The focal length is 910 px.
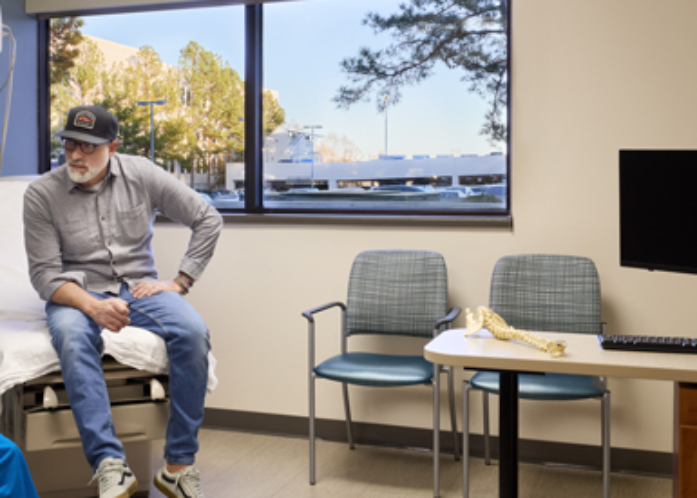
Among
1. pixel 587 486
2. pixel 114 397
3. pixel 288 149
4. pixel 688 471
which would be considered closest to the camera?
pixel 688 471

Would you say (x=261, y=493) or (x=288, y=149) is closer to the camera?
(x=261, y=493)

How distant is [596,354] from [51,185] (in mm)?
2005

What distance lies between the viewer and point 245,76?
448 centimetres

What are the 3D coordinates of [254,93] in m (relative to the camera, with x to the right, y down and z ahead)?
(-0.47, -0.77, 4.47)

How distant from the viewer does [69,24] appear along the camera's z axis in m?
4.73

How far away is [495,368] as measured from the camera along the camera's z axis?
2365 millimetres

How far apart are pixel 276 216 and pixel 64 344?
5.27 ft

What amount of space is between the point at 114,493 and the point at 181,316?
2.30ft

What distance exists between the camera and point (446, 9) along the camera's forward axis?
4.17 m

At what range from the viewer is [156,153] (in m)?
4.65

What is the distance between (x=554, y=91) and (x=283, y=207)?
138 centimetres

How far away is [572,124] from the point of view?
3.94 meters

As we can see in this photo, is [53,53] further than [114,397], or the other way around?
[53,53]

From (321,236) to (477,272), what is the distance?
0.74m

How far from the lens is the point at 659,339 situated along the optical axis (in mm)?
2548

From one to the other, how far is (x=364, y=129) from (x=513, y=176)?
747 mm

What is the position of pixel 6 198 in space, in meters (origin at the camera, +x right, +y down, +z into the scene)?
(-1.46, -0.21, 3.78)

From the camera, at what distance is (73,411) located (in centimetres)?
295

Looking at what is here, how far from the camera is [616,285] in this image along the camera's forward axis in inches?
155

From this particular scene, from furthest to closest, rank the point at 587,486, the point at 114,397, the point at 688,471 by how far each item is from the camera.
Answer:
1. the point at 587,486
2. the point at 114,397
3. the point at 688,471

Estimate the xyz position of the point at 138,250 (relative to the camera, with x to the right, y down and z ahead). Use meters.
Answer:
(-0.81, 0.01, 3.47)

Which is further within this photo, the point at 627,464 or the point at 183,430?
the point at 627,464
